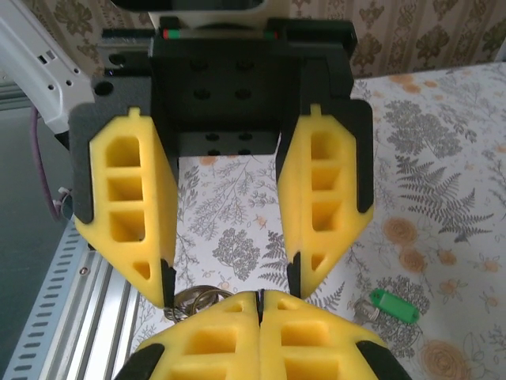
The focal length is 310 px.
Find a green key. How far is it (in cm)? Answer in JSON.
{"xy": [394, 306], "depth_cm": 31.9}
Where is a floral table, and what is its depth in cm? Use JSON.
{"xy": [443, 158], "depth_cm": 45.3}
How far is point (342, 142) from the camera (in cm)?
10.5
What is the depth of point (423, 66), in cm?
68.8
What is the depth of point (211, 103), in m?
0.127
